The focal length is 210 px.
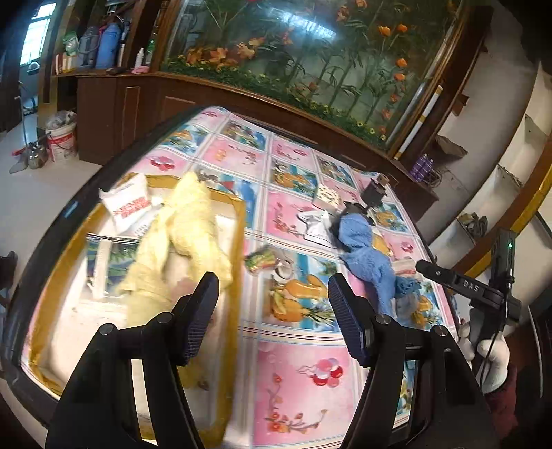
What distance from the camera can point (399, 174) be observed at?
1395 millimetres

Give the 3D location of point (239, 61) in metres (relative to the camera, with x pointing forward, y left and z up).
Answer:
(1.014, 0.207, 1.012)

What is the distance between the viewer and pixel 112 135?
1.075 metres

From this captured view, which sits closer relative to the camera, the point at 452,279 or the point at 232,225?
the point at 452,279

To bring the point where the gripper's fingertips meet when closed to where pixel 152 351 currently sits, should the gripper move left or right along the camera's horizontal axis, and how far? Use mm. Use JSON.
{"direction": "left", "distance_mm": 40}

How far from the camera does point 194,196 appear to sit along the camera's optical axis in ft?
0.814

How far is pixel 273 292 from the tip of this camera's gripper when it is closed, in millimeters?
142

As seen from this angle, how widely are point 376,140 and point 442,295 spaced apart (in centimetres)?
130.5

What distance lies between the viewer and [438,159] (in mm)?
1330

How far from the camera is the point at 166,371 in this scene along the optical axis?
47mm

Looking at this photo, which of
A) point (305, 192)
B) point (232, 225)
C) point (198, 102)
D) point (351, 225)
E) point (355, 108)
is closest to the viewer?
point (232, 225)

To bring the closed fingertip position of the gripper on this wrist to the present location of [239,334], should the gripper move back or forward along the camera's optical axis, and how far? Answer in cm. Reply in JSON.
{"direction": "forward", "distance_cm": 7.8}

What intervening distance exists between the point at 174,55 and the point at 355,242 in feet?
4.953

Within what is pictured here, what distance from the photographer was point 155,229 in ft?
0.667

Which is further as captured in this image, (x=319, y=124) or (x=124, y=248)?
(x=319, y=124)

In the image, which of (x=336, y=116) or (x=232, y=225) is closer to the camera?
(x=232, y=225)

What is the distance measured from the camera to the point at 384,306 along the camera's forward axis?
0.893 ft

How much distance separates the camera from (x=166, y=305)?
162mm

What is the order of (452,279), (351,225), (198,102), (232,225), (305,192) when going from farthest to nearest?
(198,102), (305,192), (351,225), (232,225), (452,279)

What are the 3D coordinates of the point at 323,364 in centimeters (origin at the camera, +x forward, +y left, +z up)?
(21.3, -6.0, -16.8)

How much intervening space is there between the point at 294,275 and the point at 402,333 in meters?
0.237

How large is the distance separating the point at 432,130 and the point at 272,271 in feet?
5.771

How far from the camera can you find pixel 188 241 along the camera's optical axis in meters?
0.208

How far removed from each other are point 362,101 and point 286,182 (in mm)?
1225

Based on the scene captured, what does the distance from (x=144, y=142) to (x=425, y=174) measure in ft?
5.774

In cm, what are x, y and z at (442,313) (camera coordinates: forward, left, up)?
(34.9, -39.7, -20.4)

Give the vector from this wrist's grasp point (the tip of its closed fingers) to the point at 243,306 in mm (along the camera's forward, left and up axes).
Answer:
(104, 35, -59)
